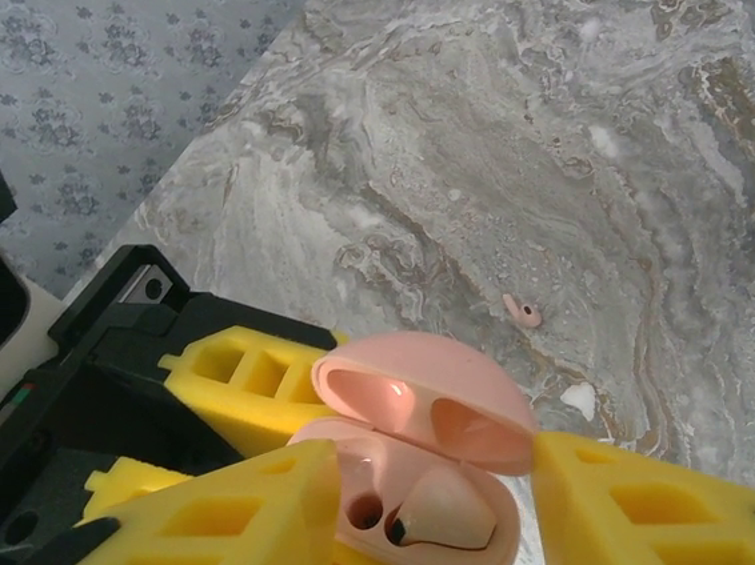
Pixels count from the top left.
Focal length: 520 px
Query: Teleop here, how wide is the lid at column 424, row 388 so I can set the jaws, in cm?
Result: 2.2 centimetres.
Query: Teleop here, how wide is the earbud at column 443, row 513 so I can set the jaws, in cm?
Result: 1.7 centimetres.
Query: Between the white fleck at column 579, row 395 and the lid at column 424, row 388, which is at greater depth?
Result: The white fleck.
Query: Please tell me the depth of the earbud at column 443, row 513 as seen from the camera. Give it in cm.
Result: 9.6 centimetres.
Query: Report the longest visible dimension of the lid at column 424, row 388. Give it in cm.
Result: 4.2 centimetres.
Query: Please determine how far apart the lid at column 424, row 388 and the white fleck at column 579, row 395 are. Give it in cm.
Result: 22.9 centimetres.
